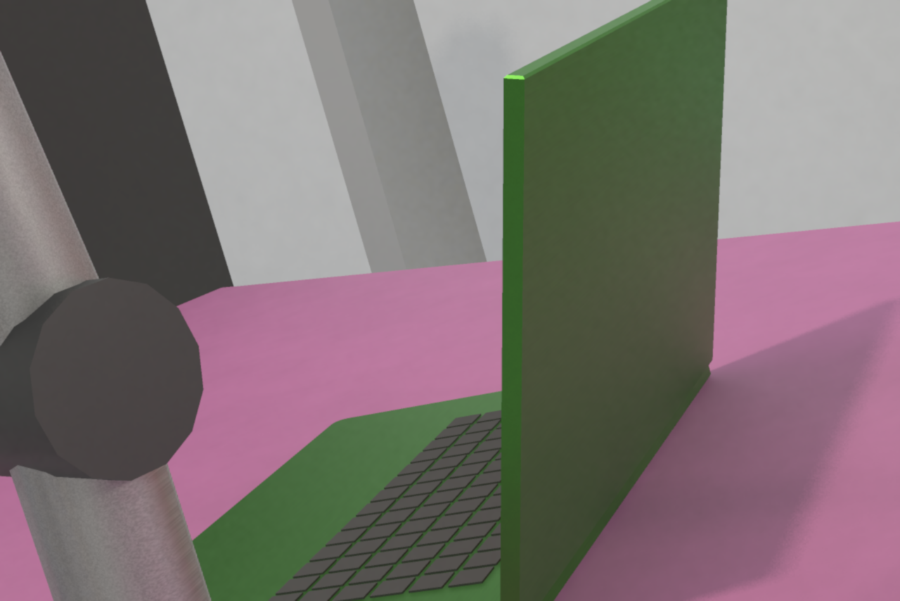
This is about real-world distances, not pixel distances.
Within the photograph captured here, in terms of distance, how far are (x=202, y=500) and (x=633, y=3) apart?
2.652 metres

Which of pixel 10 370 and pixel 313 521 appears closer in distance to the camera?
pixel 10 370

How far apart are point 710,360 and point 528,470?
1.143 feet

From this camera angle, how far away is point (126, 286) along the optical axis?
0.652m

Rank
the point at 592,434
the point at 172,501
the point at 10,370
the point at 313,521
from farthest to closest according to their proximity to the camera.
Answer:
the point at 313,521
the point at 592,434
the point at 172,501
the point at 10,370

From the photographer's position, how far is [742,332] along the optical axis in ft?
3.694

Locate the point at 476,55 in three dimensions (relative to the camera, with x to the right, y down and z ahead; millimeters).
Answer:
(53, -491, 3706)

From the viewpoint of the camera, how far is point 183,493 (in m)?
1.123

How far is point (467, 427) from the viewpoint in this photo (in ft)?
3.406

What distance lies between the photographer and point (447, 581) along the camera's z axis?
31.41 inches

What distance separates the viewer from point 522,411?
70.4cm

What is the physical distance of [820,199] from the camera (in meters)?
3.614

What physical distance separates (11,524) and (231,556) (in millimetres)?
296

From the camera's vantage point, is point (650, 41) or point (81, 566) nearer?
point (81, 566)

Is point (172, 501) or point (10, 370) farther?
point (172, 501)

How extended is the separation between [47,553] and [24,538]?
0.474m

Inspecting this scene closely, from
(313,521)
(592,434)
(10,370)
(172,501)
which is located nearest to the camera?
(10,370)

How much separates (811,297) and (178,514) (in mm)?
588

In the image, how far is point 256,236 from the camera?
391.8 cm

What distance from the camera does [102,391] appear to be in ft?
2.108

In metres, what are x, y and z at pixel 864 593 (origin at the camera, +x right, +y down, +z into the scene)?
(0.155, 0.110, 0.693)

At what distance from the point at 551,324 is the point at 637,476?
0.621 ft

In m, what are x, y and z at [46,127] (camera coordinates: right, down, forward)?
(-0.435, -0.186, 1.994)
